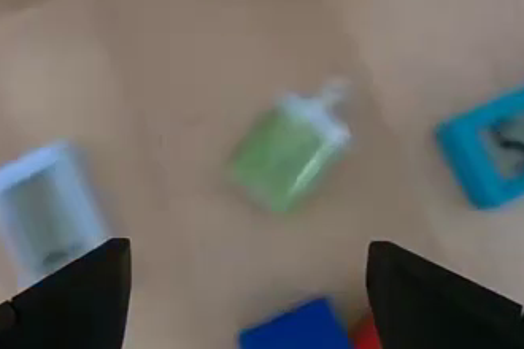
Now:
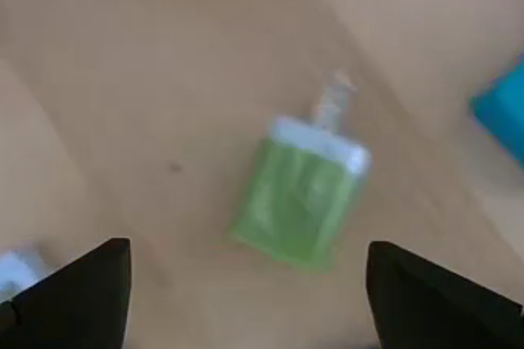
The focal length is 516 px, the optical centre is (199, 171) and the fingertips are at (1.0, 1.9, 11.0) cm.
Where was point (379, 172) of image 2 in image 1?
[353, 159]
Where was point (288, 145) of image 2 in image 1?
[289, 111]
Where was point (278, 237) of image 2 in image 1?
[264, 185]
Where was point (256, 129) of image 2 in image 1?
[267, 102]
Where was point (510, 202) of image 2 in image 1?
[445, 209]
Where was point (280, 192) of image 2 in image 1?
[274, 145]
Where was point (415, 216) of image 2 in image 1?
[372, 199]
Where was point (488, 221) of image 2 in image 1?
[425, 219]
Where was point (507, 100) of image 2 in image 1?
[461, 131]
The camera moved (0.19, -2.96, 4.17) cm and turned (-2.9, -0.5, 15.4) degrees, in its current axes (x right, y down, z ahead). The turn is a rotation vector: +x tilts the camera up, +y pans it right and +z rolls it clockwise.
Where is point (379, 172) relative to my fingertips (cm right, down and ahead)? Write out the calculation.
Same point in image 1: (353, 159)
Lens distortion: small
Without the rotation = (353, 159) rotated by (2.9, 0.5, -15.4) degrees = (346, 92)
Parallax in y = 92 - 172 = -80 px
Pixels from centre = 92 - 171 = -79 px
Depth = (focal length * move down - pixels from centre * move ahead) / parallax = (516 * (-2.96) - (-79) * 4.17) / (-80) = (-1527.36 - (-329.43)) / (-80) = -1197.93 / (-80) = 15.0 cm
Right of the camera = (x - centre x) * depth / focal length = (379 - 199) * 15.0 / 516 = 5.2 cm
Down from the camera = (y - centre y) * depth / focal length = (172 - 171) * 15.0 / 516 = 0.0 cm
Offset = (right, down, depth) - fingertips = (5.2, 0.0, 15.0) - (1.0, 1.9, 11.0) = (4.2, -1.9, 4.0) cm
Between the fingers? no
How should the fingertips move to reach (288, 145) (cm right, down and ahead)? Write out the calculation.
Same point in image 1: (289, 111)
Lens distortion: small
Without the rotation = (289, 111) rotated by (2.9, 0.5, -15.4) degrees = (271, 62)
Parallax in y = 62 - 145 = -83 px
Pixels from centre = 62 - 171 = -109 px
Depth = (focal length * move down - pixels from centre * move ahead) / parallax = (516 * (-2.96) - (-109) * 4.17) / (-83) = (-1527.36 - (-454.53)) / (-83) = -1072.83 / (-83) = 12.9 cm
Right of the camera = (x - centre x) * depth / focal length = (288 - 199) * 12.9 / 516 = 2.2 cm
Down from the camera = (y - centre y) * depth / focal length = (145 - 171) * 12.9 / 516 = -0.7 cm
Offset = (right, down, depth) - fingertips = (2.2, -0.7, 12.9) - (1.0, 1.9, 11.0) = (1.2, -2.6, 1.9) cm
Between the fingers? no
